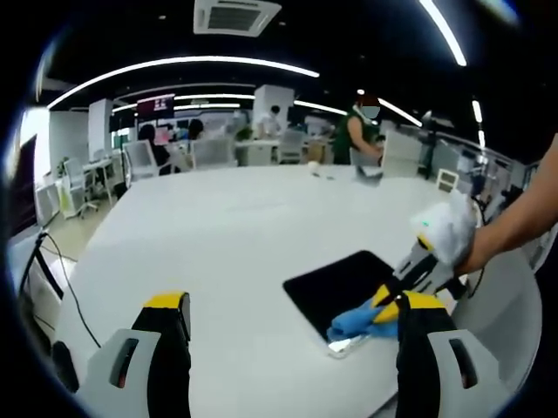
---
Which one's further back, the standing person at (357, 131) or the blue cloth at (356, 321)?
The standing person.
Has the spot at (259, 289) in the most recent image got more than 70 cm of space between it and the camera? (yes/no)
No.
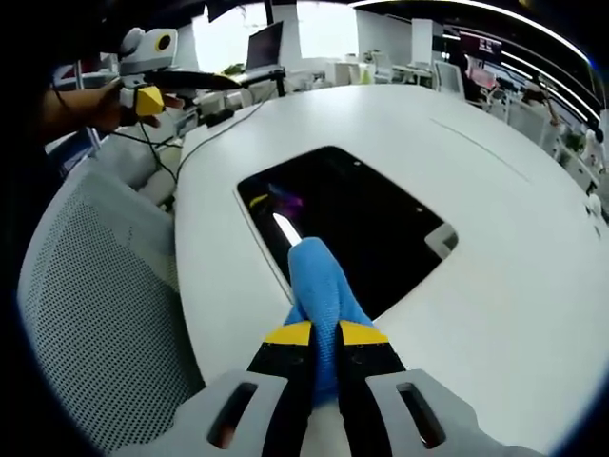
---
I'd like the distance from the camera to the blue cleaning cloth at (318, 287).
11.6 cm.
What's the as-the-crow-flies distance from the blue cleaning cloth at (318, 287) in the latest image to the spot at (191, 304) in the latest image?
12.2 cm.
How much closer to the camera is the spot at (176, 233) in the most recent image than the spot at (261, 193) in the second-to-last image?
48.5 cm.
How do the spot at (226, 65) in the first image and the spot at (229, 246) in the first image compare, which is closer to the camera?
The spot at (229, 246) in the first image.
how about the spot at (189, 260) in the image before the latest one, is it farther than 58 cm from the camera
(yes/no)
No.
